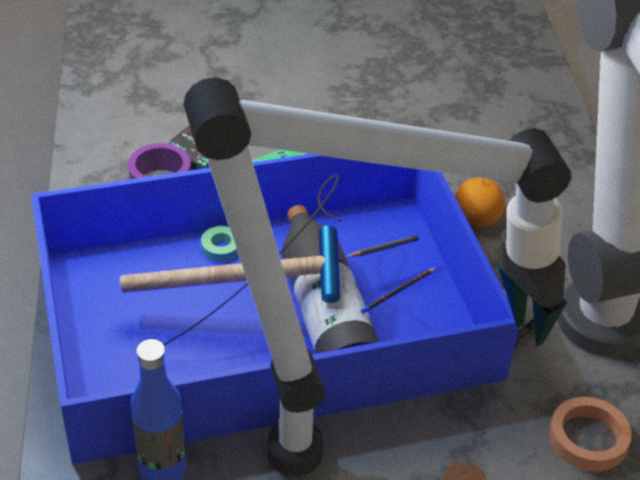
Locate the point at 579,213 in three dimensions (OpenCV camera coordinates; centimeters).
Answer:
(41.8, -4.3, 189.2)

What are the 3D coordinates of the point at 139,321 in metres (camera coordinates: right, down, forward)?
(-0.259, 0.117, 1.688)

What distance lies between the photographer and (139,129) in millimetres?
2012

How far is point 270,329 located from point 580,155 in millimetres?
873

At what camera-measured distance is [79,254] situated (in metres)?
1.783

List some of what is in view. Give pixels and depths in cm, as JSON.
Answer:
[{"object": "hammer", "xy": [235, 272], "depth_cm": 162.7}]

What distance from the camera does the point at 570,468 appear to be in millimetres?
1530

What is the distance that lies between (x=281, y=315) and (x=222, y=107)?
0.994 feet

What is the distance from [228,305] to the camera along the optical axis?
171.7 cm

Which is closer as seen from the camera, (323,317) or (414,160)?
(414,160)

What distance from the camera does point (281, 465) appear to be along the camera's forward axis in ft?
4.904

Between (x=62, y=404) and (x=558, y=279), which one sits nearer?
(x=558, y=279)

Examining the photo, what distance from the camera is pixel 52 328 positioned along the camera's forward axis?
1518 mm

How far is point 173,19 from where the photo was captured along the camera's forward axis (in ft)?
7.416

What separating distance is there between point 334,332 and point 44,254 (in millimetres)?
414

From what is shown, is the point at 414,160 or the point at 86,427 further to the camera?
the point at 86,427

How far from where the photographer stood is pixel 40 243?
163.1 cm

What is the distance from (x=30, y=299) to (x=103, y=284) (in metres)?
1.074
